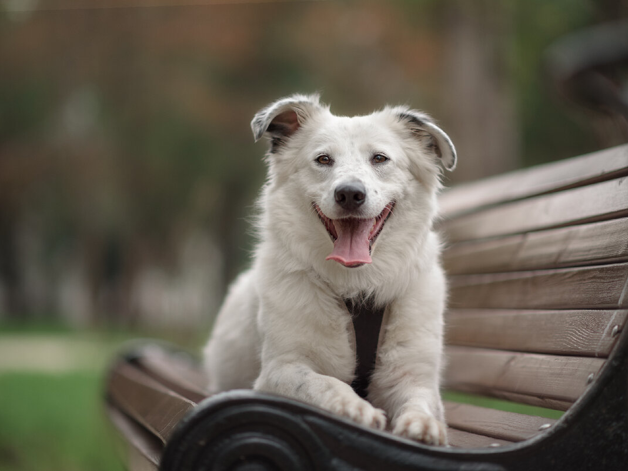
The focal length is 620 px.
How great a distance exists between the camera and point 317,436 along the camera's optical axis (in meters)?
2.03

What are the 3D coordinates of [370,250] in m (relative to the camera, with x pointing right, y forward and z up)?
(0.27, 2.97, -0.07)

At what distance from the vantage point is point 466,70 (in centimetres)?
953

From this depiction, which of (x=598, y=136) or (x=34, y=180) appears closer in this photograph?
(x=598, y=136)

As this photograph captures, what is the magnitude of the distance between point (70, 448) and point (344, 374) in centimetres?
445

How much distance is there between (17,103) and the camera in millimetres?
16755

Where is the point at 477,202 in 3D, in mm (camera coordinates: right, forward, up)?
(1199, 4516, 241)

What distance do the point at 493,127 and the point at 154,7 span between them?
10.2 meters

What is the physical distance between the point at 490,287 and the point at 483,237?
1.45 ft

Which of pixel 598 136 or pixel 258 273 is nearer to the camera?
pixel 258 273

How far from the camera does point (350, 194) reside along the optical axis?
2.78 m

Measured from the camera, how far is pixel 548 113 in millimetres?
16883

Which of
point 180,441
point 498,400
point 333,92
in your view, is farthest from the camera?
point 333,92

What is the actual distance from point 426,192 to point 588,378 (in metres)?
1.26

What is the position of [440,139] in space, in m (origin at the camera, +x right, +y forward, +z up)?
(0.65, 3.15, 0.49)

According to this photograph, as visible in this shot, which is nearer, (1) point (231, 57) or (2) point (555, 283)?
(2) point (555, 283)

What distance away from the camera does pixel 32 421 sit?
284 inches

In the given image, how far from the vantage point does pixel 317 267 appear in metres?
3.05

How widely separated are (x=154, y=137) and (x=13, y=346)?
19.5 feet

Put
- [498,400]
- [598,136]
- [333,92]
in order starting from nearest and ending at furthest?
[498,400] < [598,136] < [333,92]

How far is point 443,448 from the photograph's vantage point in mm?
2059

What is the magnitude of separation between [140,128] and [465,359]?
45.2 feet

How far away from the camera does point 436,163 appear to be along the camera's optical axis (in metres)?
3.32
